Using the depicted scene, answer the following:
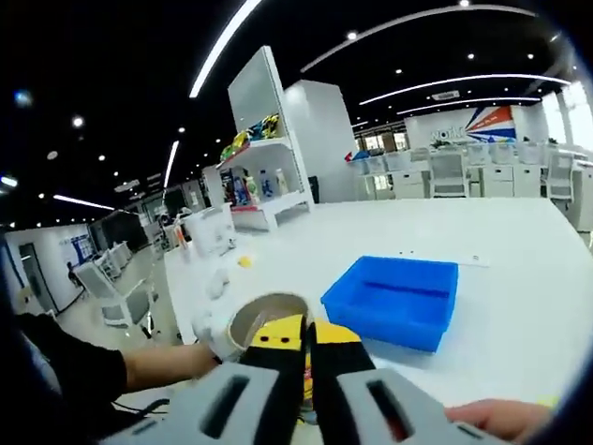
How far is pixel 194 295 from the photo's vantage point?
2.039ft

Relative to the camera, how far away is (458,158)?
4.944ft

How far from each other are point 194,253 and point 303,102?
107.98 inches

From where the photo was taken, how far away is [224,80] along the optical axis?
94.63 inches

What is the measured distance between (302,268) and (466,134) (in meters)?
8.608

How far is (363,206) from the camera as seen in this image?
1.125 m

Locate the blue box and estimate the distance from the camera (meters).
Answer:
(395, 297), 0.363 meters

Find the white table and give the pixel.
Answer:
(484, 241)

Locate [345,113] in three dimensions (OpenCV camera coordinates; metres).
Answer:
(0.913, -2.097, 3.304)

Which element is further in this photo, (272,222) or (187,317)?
(272,222)

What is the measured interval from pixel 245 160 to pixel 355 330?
4.552 ft

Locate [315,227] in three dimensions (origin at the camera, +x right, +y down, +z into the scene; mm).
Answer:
(96, 24, 1005)

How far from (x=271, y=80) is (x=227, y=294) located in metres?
1.353

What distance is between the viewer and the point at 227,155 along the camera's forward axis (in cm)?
146.2

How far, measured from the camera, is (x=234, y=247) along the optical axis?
105.1 centimetres

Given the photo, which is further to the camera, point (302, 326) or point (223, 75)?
point (223, 75)

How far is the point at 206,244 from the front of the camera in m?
1.078

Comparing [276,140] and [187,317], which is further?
[276,140]

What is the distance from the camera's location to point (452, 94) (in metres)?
3.528
